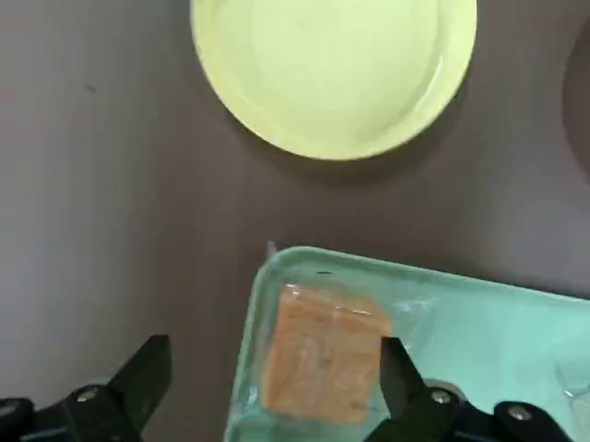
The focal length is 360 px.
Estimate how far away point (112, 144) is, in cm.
25.1
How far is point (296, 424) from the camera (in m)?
0.271
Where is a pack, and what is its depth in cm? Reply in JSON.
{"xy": [323, 354], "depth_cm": 21.8}
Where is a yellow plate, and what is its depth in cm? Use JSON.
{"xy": [332, 65], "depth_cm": 24.8}
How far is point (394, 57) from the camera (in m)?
0.248
